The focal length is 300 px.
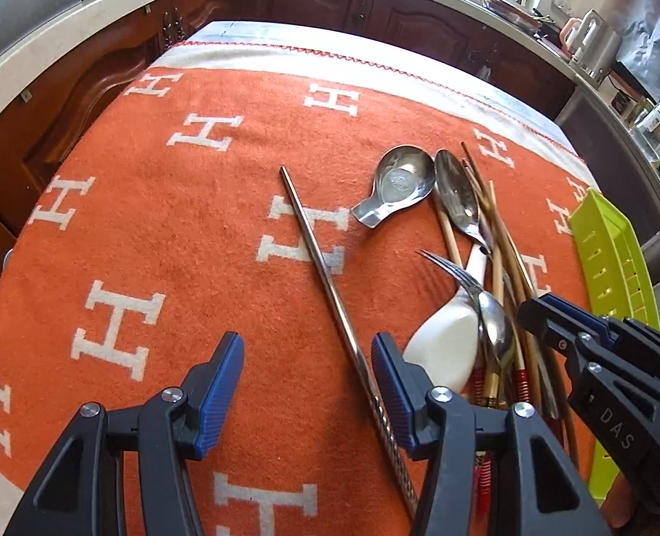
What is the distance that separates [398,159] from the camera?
0.638ft

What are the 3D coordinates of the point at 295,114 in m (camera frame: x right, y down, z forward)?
(-0.026, -0.121, 0.210)

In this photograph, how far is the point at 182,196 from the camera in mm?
156

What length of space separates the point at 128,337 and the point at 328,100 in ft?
0.768

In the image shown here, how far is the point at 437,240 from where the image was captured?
0.181 meters

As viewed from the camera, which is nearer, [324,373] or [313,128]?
[324,373]

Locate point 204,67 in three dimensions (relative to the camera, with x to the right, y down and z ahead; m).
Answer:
(-0.124, -0.202, 0.228)

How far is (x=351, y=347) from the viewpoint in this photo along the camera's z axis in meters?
0.137

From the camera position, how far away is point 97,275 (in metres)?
0.124

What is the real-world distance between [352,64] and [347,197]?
0.211 meters

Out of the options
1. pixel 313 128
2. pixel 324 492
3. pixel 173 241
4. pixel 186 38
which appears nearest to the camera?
pixel 324 492

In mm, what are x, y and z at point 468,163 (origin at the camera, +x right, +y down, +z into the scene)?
(123, -90, 228)

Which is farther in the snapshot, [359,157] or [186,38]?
[186,38]

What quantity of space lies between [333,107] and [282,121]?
5.2 cm

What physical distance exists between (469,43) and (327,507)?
3.330 feet

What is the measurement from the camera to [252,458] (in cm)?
10.6

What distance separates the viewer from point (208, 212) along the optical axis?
0.155 meters

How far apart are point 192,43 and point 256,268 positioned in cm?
31.8

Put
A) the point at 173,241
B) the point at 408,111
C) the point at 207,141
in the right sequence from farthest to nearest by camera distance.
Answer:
the point at 408,111 > the point at 207,141 > the point at 173,241

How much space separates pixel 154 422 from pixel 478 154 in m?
0.301

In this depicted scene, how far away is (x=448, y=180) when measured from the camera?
0.186 metres

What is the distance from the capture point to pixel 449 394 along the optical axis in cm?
7.9

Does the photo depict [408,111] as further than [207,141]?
Yes
